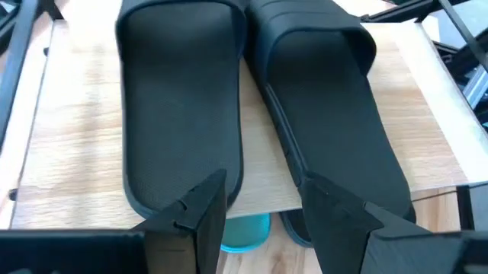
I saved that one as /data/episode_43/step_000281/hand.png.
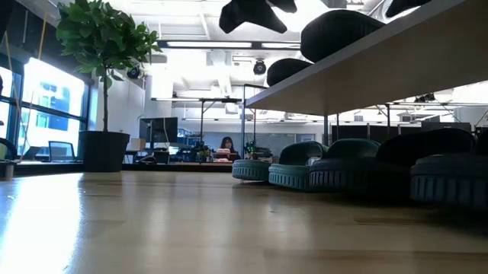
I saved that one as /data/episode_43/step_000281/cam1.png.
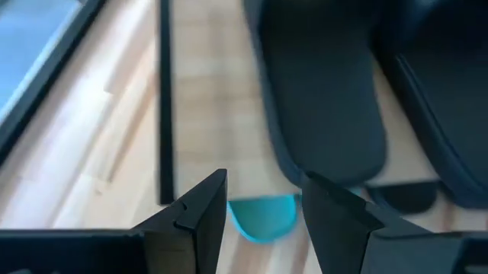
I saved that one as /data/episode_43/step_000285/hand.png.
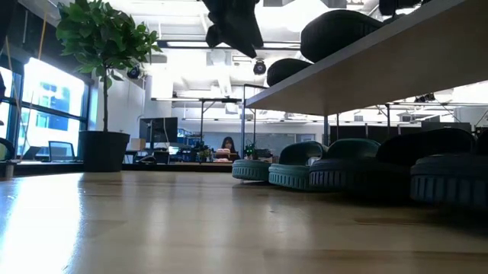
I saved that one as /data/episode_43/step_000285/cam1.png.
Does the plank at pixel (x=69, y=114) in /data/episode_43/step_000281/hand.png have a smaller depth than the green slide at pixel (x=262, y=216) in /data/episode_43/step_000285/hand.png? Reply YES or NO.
YES.
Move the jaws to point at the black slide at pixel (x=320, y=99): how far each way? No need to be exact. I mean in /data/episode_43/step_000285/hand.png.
0.05 metres to the right; 0.02 metres up.
